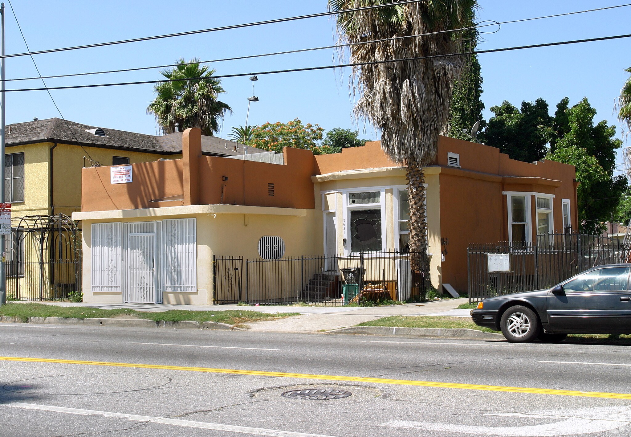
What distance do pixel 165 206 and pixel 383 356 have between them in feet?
40.1

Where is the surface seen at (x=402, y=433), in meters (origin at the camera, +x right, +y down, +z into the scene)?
(0.74, 1.82, 5.50)

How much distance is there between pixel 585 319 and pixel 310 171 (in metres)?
13.7

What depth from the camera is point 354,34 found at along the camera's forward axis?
62.7 feet

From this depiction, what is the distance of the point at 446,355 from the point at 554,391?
313 centimetres

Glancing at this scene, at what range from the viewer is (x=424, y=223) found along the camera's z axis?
19688 mm

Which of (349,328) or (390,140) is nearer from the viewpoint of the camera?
(349,328)

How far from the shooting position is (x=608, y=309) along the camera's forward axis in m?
10.9

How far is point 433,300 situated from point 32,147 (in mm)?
15955

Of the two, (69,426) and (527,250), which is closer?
(69,426)

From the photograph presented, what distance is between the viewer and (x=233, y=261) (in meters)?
20.4

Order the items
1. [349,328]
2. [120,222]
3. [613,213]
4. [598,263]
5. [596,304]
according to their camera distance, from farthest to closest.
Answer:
[613,213], [120,222], [598,263], [349,328], [596,304]

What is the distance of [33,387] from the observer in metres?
7.77

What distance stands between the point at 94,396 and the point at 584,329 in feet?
26.0

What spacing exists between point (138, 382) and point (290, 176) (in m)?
15.0

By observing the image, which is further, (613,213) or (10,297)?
(613,213)

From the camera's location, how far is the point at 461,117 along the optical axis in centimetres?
3647

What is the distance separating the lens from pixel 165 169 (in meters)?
20.9

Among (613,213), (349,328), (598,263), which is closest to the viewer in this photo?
(349,328)

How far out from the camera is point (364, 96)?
65.2 feet

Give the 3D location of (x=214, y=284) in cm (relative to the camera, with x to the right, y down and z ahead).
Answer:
(-309, 203, 1994)

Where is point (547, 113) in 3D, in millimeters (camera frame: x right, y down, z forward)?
(13025, -5901, 36531)

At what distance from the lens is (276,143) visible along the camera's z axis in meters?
47.2
